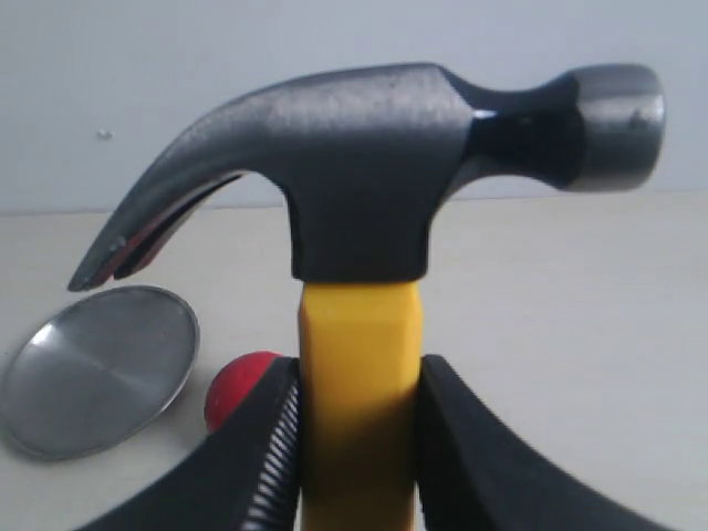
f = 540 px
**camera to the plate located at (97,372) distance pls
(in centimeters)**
I'd estimate 59.6 centimeters.

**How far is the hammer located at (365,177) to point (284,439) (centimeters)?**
Approximately 4.6 centimeters.

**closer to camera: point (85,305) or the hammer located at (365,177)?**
The hammer located at (365,177) sits closer.

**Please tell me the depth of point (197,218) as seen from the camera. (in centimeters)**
About 75.7 centimeters from the camera.

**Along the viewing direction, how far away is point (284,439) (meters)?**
0.092 meters, roughly.

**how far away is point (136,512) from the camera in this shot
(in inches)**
That's 2.5 inches.

